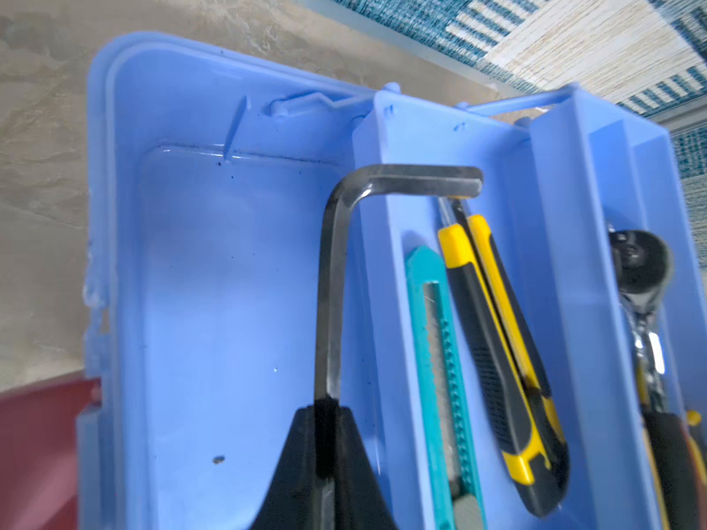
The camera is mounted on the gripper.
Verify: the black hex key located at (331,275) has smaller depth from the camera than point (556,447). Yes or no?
Yes.

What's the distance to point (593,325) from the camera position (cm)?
14 cm.

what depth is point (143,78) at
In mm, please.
The camera is 101 mm from point (143,78).

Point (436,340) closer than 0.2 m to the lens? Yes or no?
Yes.

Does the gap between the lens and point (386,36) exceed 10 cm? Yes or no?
Yes.

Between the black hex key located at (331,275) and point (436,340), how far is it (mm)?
It comes to 78 mm.

